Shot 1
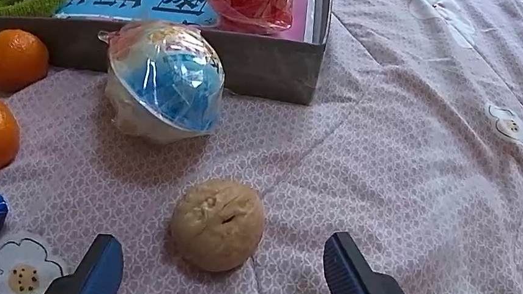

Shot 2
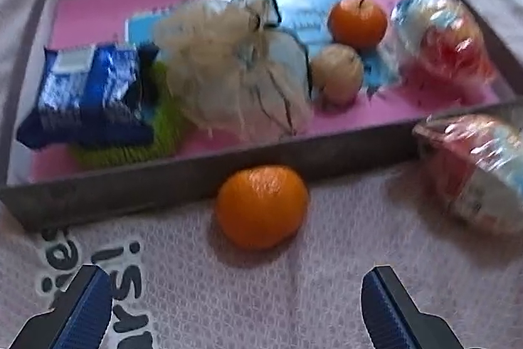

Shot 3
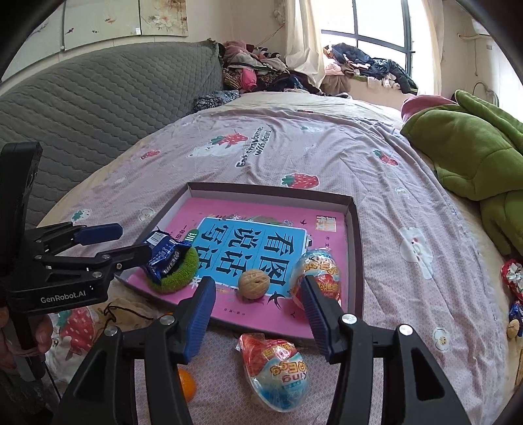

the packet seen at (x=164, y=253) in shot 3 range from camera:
223 mm.
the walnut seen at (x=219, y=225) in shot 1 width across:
32 mm.
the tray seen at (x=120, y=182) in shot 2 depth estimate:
192 mm.
